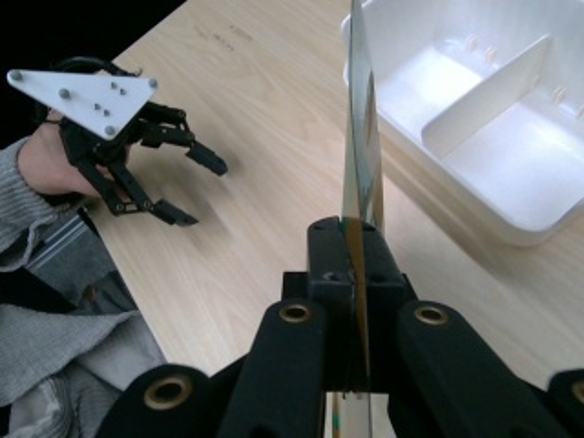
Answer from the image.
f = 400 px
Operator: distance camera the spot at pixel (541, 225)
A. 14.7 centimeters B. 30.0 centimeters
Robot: B
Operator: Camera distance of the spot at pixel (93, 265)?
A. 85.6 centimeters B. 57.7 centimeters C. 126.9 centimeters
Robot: C
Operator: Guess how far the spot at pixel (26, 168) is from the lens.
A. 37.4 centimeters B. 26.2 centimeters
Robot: A
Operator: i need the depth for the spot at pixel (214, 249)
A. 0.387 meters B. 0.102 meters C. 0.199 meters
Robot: A
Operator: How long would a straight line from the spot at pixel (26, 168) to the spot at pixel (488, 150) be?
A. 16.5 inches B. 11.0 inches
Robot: A
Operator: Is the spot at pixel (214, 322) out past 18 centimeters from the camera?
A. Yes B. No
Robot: A
